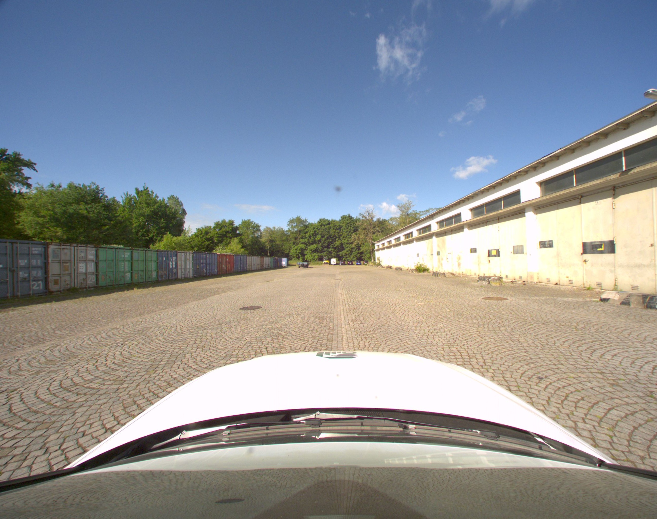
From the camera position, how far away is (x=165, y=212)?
149 ft

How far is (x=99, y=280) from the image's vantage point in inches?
567

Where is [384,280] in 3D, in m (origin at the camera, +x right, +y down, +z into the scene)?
(3.65, 1.56, 17.64)

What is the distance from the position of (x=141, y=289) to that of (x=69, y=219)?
2724 cm

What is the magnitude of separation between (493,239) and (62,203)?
56.8 meters

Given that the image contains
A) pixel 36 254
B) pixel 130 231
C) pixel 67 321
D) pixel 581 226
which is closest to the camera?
pixel 67 321

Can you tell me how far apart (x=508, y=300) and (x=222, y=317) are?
28.3ft

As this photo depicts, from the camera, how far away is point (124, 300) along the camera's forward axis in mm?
10716

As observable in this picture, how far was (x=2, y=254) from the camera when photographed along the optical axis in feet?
33.4

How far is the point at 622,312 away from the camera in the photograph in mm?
5693

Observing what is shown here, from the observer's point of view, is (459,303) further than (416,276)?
No

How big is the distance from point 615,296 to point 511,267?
7669mm

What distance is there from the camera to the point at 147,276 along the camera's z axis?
59.4ft

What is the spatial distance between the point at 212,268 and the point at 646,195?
31.3 m

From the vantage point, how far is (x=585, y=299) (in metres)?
7.35

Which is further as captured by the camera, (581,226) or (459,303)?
(581,226)

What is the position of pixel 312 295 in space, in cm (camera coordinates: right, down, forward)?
(-93, 167, 1123)

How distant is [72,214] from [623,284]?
48.3 metres

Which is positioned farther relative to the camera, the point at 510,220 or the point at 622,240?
the point at 510,220

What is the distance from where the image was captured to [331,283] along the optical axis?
17429 mm

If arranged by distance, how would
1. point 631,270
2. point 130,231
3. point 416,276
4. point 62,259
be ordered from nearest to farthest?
point 631,270
point 62,259
point 416,276
point 130,231

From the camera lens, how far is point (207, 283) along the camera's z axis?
61.5 feet

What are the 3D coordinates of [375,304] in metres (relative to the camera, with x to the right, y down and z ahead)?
(1.42, 1.56, 8.31)
